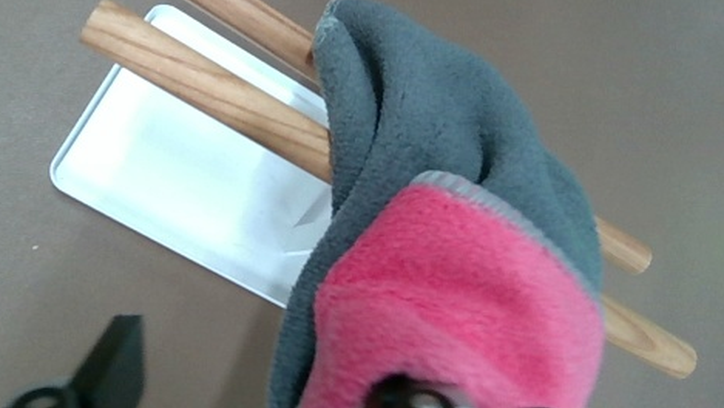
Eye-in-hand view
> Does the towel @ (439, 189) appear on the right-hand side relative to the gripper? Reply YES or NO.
YES.
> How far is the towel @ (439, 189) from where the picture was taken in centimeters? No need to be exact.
About 15 centimetres.
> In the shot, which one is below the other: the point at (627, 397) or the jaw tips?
The point at (627, 397).
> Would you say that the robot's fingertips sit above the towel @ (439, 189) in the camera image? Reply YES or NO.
NO.
